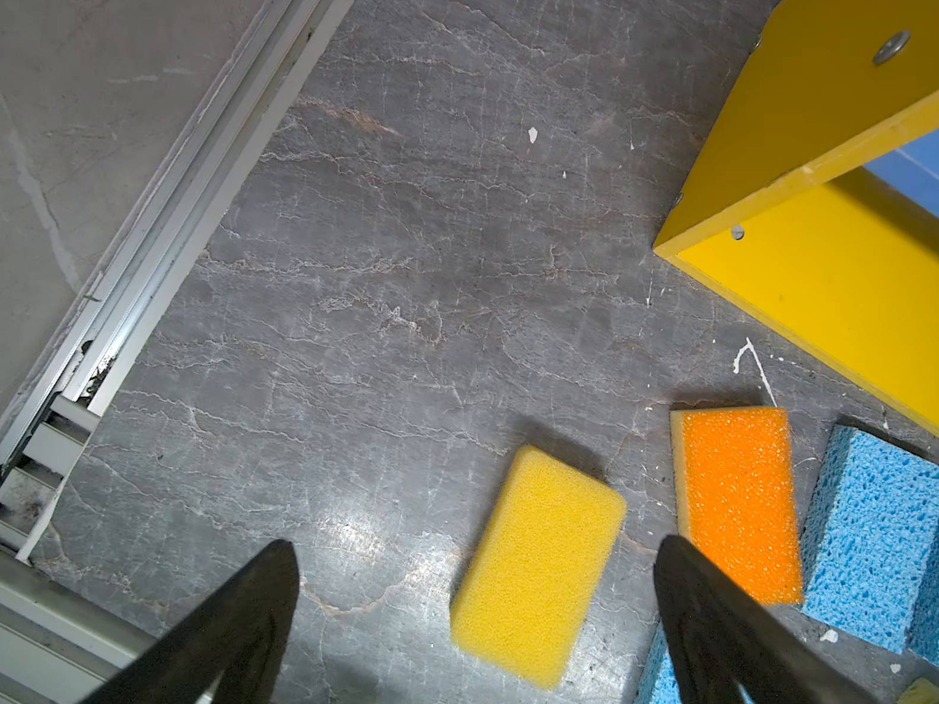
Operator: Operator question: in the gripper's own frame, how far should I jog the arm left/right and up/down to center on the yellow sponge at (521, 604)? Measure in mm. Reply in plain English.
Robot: To line the gripper up with the yellow sponge at (521, 604) in its own frame, it should move 27 millimetres right and 149 millimetres down.
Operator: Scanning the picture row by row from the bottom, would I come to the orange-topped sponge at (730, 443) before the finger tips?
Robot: No.
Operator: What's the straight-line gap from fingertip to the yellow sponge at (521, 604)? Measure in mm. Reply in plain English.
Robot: The distance separating the yellow sponge at (521, 604) from the fingertips is 172 millimetres.
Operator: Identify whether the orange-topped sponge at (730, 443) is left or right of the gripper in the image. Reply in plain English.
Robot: Compared with the jaws, the orange-topped sponge at (730, 443) is off to the right.
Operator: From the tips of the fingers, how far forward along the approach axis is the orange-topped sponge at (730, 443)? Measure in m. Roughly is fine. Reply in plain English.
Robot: The approach depth from the fingertips to the orange-topped sponge at (730, 443) is about 0.14 metres.
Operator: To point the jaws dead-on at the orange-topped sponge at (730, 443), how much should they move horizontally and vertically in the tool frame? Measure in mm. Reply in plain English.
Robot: The alignment correction needed for the orange-topped sponge at (730, 443) in the gripper frame is 162 millimetres right and 82 millimetres down.
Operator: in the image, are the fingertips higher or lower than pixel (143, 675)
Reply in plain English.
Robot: The fingertips are higher in the image.
